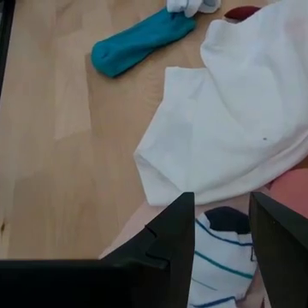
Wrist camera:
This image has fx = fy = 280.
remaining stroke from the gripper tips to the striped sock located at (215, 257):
2.4 inches.
